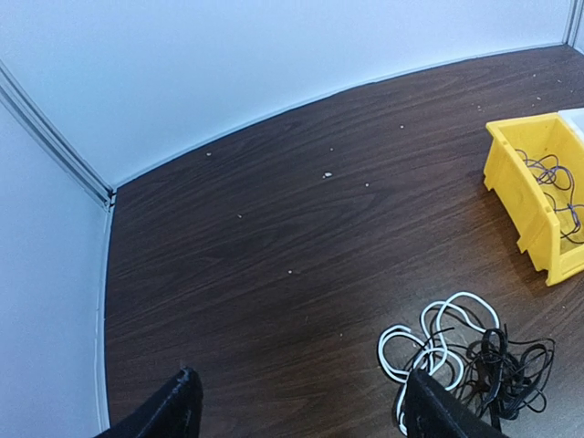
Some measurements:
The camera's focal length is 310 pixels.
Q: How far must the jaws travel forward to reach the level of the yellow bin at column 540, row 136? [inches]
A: Approximately 9.8 in
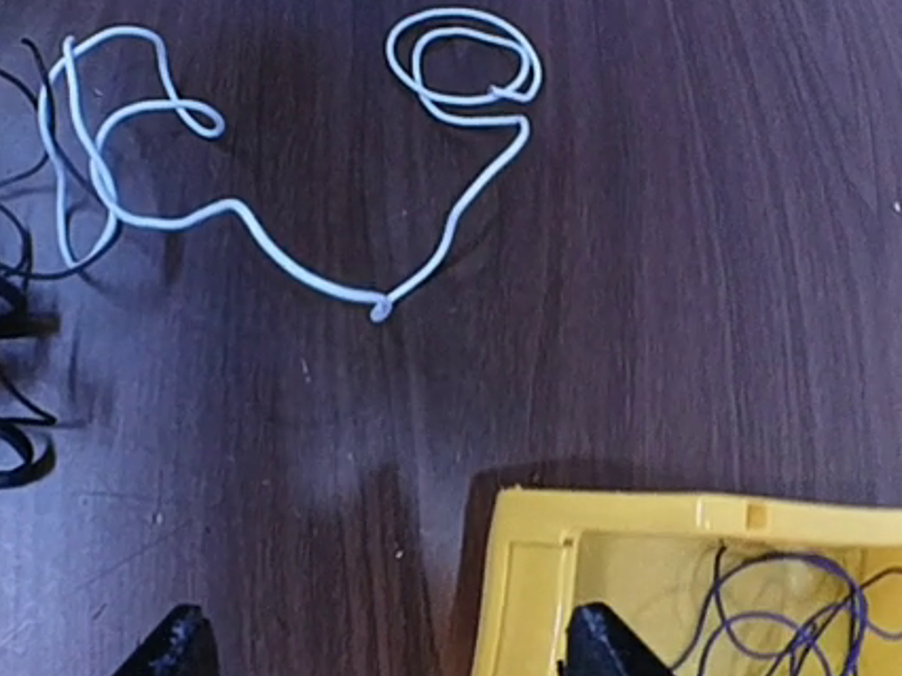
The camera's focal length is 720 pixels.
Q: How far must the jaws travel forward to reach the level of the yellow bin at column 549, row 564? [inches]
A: Approximately 2.8 in
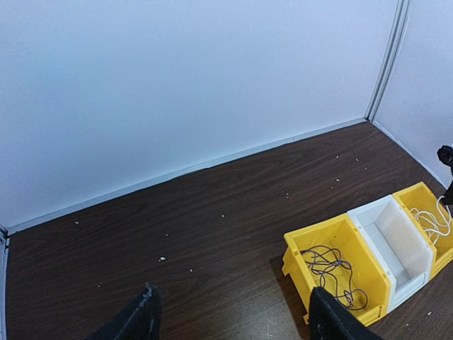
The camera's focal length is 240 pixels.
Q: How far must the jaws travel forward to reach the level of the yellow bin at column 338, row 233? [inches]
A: Approximately 9.4 in
